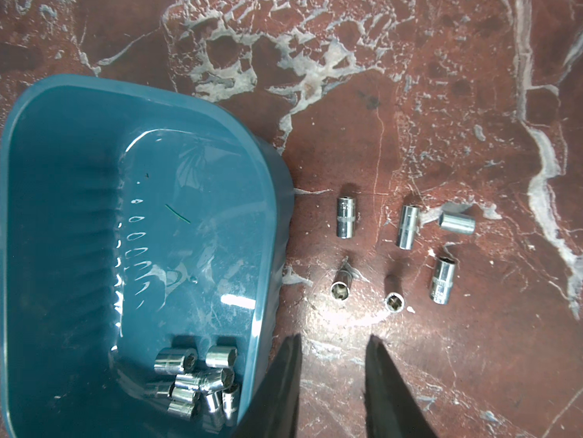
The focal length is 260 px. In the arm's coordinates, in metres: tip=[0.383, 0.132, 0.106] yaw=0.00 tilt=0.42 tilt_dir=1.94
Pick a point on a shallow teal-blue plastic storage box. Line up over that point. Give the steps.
Shallow teal-blue plastic storage box: pixel (147, 199)
Spot straight below the gripper: (353, 265)
Gap right in the image ≈ -0.163 m
Gap up in the image ≈ 0.040 m
Image right, in the arm's axes = (cos(yaw), sin(yaw)) = (cos(0.00), sin(0.00)) = (1.000, 0.000)
Image up, in the arm's axes = (-sin(yaw), cos(yaw)) = (0.000, 1.000)
Move = gap right · image right + gap up · image up = -0.163 · (1.000, 0.000) + 0.040 · (0.000, 1.000) = (-0.163, 0.040) m
New position = tip + move = (0.383, 0.132) + (-0.163, 0.040) = (0.220, 0.172) m
Distance to move = √((-0.163)² + 0.040²) = 0.168 m
Already lined up (within 0.02 m)? 0.168 ≥ 0.02, so no
